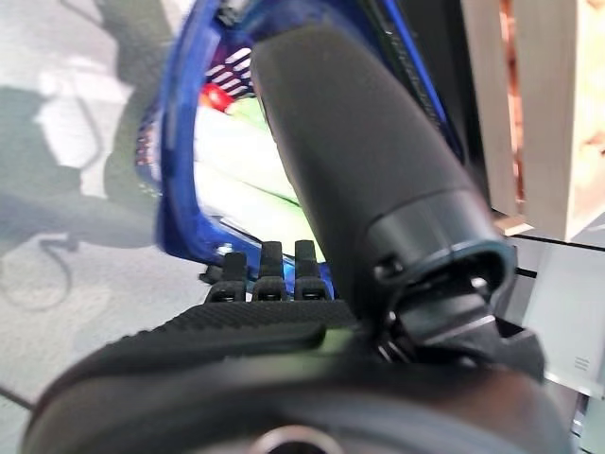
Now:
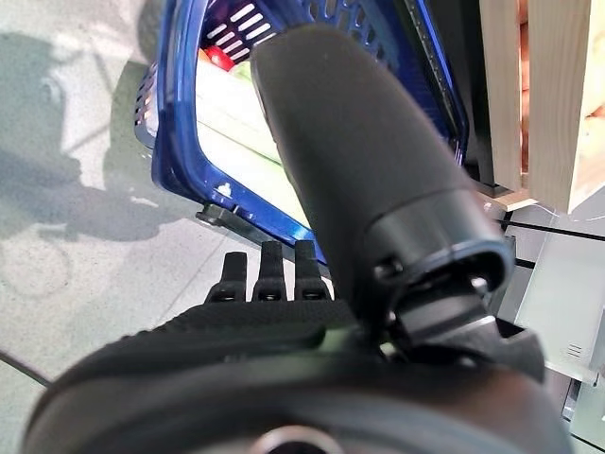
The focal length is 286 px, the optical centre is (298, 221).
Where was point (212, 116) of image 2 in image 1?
[210, 156]
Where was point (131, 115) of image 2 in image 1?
[132, 153]
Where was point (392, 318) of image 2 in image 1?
on the gripper
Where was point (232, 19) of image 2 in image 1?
[229, 60]
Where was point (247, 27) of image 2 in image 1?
[243, 68]
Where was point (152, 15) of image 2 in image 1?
[151, 56]
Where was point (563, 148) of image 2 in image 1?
[558, 180]
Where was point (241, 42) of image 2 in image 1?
[238, 80]
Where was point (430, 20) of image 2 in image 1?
[421, 60]
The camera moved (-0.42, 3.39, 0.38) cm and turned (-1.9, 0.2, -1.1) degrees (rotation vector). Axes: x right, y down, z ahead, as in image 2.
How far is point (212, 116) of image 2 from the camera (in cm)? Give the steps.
Same point in image 1: (210, 156)
Lens distortion: small
Without the rotation = (210, 156) rotated by (1.9, -0.2, 1.1) degrees = (210, 144)
Parallax in y = 144 - 116 = 28 px
Pixels from centre = 144 - 221 = -77 px
Depth = (focal length * move down - pixels from centre * move ahead) / parallax = (286 * 3.39 - (-77) * 0.38) / 28 = (969.54 - (-29.26)) / 28 = 998.8 / 28 = 35.7 cm
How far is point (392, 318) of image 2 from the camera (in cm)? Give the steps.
Same point in image 1: it moves with the camera, so can't triangulate
Depth ≈ 6.0 cm
